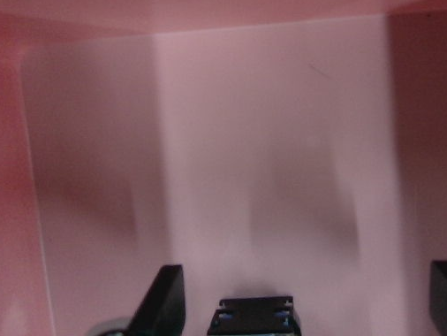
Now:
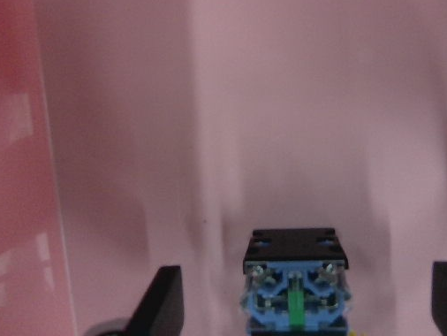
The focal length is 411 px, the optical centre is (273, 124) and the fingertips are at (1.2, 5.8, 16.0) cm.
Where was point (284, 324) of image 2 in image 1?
out of view
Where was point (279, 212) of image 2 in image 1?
[243, 284]
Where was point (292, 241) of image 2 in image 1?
[251, 315]
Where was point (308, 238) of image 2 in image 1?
[266, 310]
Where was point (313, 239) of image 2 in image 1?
[270, 310]
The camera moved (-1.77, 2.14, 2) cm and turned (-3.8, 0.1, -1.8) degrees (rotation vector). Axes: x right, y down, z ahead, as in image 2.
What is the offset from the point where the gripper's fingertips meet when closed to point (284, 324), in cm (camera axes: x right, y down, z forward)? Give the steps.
In image 1: out of view, so can't triangulate
Estimated depth ≈ 13.3 cm
Right of the camera = (x − centre x) × depth ÷ focal length = (284 − 273) × 13.3 ÷ 411 = 0.4 cm
Down from the camera = (y − centre y) × depth ÷ focal length = (324 − 124) × 13.3 ÷ 411 = 6.5 cm
Offset = (right, down, depth) − fingertips = (0.4, 6.5, 13.3) − (1.2, 5.8, 16.0) = (-0.8, 0.7, -2.7) cm
Would the fingertips close on that exact spot? maybe
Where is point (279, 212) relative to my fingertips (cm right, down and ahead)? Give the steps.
In image 1: (243, 284)
Lens distortion: small
Corrected for the turn = (243, 284) rotated by (3.8, -0.1, 1.8) degrees = (239, 252)
Disparity in x = 239 − 279 = -40 px
Pixels from centre = 239 − 273 = -34 px
Depth = (focal length × move right − pixels from centre × move ahead) ÷ disparity = (411 × (-1.77) − (-34) × 2) ÷ (-40) = (-727.47 − (-68)) ÷ (-40) = -659.47 ÷ (-40) = 16.5 cm
Right of the camera = (x − centre x) × depth ÷ focal length = (279 − 273) × 16.5 ÷ 411 = 0.2 cm
Down from the camera = (y − centre y) × depth ÷ focal length = (212 − 124) × 16.5 ÷ 411 = 3.5 cm
Offset = (right, down, depth) − fingertips = (0.2, 3.5, 16.5) − (1.2, 5.8, 16.0) = (-1.0, -2.3, 0.5) cm
Would the fingertips close on that exact spot? no
